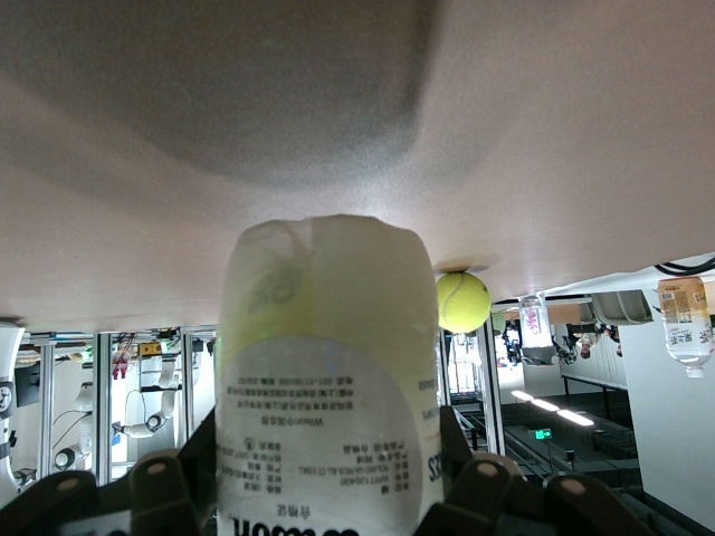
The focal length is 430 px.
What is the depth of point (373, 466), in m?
0.11
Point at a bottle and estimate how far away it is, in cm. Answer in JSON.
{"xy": [329, 447], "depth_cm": 11.0}
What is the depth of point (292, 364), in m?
0.12
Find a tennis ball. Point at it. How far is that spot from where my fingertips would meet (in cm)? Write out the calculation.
Where the fingertips would meet: at (333, 436), depth: about 16.4 cm
Tennis ball: at (465, 300), depth: about 45.5 cm
Ahead = object depth - fingertip depth = 45.5 - 16.4 = 29.1 cm
Right of the fingertips: about 12.0 cm
Down from the fingertips: about -3.3 cm
Distance = sqrt(ahead^2 + right^2 + down^2) = sqrt(29.1^2 + 12.0^2 + (-3.3)^2) = 31.6 cm
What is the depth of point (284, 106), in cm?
11.3
